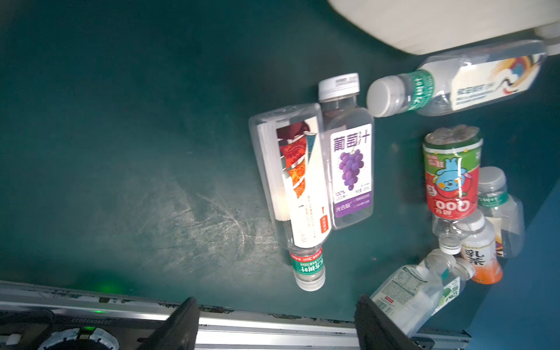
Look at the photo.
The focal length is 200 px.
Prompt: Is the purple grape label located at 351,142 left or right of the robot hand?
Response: The answer is right.

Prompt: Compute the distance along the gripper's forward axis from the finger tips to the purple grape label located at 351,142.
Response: Around 14.5 centimetres to go.

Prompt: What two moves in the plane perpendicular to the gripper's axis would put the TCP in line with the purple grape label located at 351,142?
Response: Move 8.0 centimetres to the right and 3.0 centimetres up.

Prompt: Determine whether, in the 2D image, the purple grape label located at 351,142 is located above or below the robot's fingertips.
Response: In the 2D image, the purple grape label located at 351,142 is above the robot's fingertips.

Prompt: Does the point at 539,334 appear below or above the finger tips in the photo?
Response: In the photo, the point at 539,334 is below the finger tips.

